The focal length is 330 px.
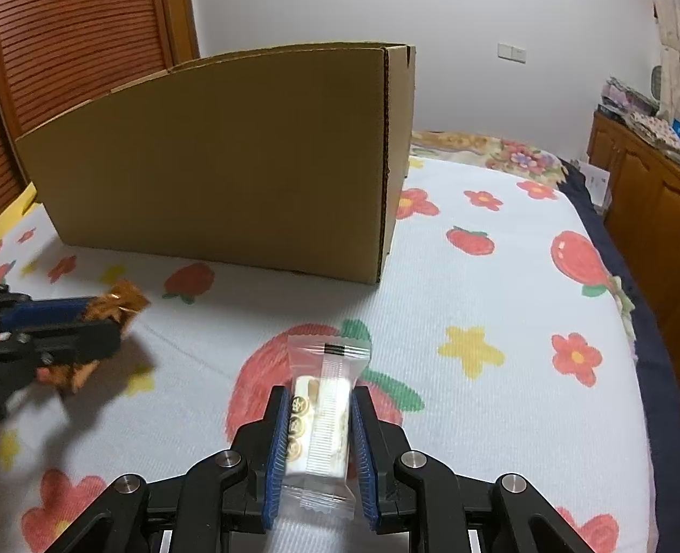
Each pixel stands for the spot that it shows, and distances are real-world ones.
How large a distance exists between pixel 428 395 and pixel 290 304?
85 mm

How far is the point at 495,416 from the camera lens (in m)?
0.123

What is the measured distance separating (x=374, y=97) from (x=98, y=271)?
0.228m

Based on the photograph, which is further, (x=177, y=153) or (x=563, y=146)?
(x=563, y=146)

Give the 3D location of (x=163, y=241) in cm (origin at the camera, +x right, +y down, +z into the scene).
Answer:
(-11.9, -2.7, 20.3)

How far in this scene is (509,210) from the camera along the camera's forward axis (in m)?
0.254

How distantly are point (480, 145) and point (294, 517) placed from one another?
1.279 metres

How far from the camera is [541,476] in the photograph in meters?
0.099

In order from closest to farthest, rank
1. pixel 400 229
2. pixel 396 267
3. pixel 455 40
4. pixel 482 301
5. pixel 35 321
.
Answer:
pixel 35 321 < pixel 482 301 < pixel 396 267 < pixel 400 229 < pixel 455 40

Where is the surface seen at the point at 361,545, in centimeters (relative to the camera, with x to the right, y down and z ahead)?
(0.9, 9.1, 8.6)

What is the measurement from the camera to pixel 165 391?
134 mm

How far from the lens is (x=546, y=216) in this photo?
0.248 meters

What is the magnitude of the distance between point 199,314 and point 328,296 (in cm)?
7.2

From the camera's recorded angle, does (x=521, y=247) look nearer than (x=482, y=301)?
No

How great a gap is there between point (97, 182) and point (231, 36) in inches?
86.19

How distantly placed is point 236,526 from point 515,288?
0.187 meters

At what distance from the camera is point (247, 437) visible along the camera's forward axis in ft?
0.273

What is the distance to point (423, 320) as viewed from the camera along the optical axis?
0.165 metres

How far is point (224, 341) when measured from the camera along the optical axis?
15.7 cm

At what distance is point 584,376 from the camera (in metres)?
0.133

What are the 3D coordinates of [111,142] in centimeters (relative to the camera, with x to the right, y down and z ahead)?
(-13.3, -8.5, 15.2)

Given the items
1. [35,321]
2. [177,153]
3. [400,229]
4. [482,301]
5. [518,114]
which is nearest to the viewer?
[35,321]
